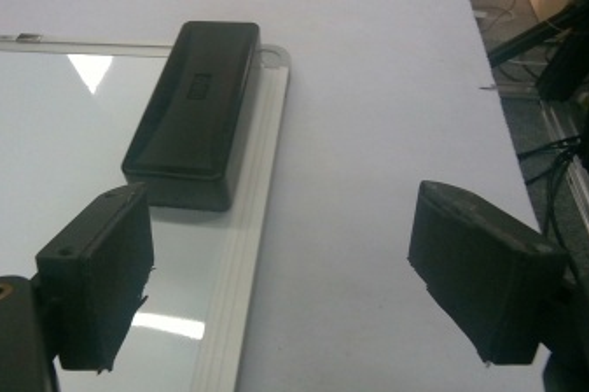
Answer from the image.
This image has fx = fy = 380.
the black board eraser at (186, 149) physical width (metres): 0.053
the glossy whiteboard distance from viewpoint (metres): 0.247
